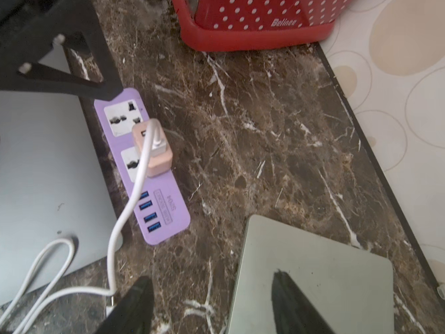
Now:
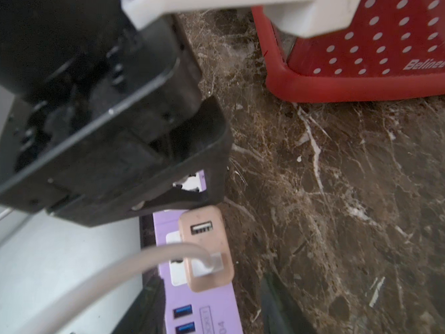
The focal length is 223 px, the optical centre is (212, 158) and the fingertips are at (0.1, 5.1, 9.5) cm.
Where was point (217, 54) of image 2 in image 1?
[136, 9]
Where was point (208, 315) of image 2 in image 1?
[160, 194]
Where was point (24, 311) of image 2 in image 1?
[11, 227]
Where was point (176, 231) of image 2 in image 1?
[131, 147]
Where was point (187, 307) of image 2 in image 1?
[145, 193]
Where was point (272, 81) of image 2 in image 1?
[185, 34]
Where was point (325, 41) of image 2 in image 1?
[219, 3]
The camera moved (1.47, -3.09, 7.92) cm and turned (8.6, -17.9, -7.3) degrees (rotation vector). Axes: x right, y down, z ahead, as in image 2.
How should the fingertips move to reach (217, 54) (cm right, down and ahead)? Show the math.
In image 1: (136, 9)
Lens distortion: small
Corrected for the turn = (136, 9) rotated by (-8.6, 17.9, 7.3) degrees = (226, 55)
Shift in x = 226 - 217 = 9 px, too small to triangulate
Estimated depth ≈ 27.9 cm
Right of the camera ≈ 0.7 cm
Down from the camera ≈ -12.1 cm
From the fingertips = (right, down, depth) - fingertips = (0.7, -12.1, 27.9) - (0.1, 5.1, 9.5) = (0.6, -17.2, 18.4) cm
Between the fingers? no
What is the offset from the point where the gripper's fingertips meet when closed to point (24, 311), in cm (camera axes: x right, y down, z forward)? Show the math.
In image 1: (11, 227)
Lens distortion: small
Corrected for the turn = (11, 227) rotated by (-8.6, 17.9, 7.3) degrees = (99, 229)
Shift in y = 229 - 311 = -82 px
Pixels from centre = 229 - 158 = 71 px
Depth = (focal length · move down - pixels from centre · move ahead) / shift = (223 · (-3.09) - 71 · 7.92) / (-82) = (-689.07 - 562.32) / (-82) = -1251.39 / (-82) = 15.3 cm
Right of the camera ≈ -12.9 cm
Down from the camera ≈ 9.9 cm
From the fingertips = (right, down, depth) - fingertips = (-12.9, 9.9, 15.3) - (0.1, 5.1, 9.5) = (-13.0, 4.8, 5.8) cm
Between the fingers? no
